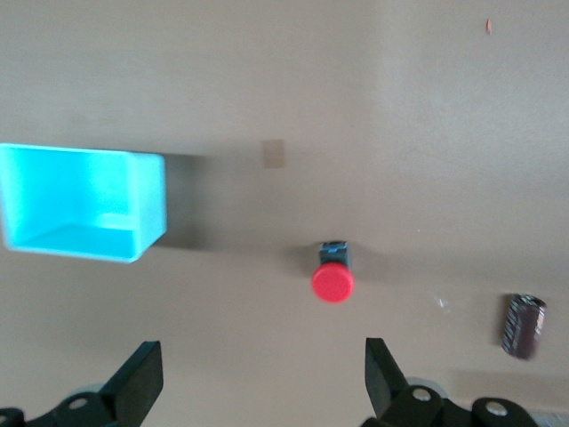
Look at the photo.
**In the real world, how long is the dark cylinder seen at [523, 326], in cm?**
around 7 cm

**Which is at less depth: the cyan tray seen at [84, 203] or the dark cylinder seen at [523, 326]?**
the dark cylinder

